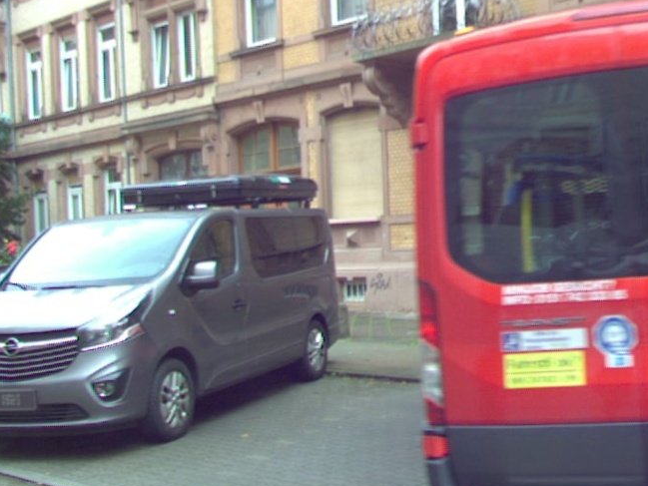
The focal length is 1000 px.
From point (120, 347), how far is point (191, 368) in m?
0.94

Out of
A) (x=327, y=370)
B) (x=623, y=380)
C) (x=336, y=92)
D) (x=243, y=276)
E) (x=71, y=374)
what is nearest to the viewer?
(x=623, y=380)

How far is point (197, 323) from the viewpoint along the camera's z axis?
8830 millimetres

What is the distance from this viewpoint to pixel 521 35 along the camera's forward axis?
412 centimetres

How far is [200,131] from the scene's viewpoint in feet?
75.9

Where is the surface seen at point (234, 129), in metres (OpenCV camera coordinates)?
(-1.91, -2.44, 22.31)

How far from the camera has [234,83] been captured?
22.3 meters

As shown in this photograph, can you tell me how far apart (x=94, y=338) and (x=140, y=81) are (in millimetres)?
17852

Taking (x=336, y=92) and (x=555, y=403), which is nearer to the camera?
(x=555, y=403)

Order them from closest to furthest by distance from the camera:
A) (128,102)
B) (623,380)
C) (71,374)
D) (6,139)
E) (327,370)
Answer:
1. (623,380)
2. (71,374)
3. (327,370)
4. (128,102)
5. (6,139)

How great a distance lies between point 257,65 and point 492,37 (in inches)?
708

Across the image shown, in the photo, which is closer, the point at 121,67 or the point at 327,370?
the point at 327,370

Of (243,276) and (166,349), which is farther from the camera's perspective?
(243,276)

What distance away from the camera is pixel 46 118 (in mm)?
28727

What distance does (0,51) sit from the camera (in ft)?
99.1

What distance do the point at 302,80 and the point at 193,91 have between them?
3.86 m

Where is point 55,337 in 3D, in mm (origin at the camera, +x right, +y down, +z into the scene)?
(-2065, 725, 8010)

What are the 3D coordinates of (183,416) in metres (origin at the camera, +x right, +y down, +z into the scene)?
(-1.17, 1.43, 8.54)

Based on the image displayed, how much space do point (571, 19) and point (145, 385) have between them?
5.11 m

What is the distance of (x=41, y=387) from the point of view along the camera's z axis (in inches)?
310

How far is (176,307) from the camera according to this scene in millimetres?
8573

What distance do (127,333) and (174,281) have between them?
0.70 meters

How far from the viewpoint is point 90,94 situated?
88.2 feet
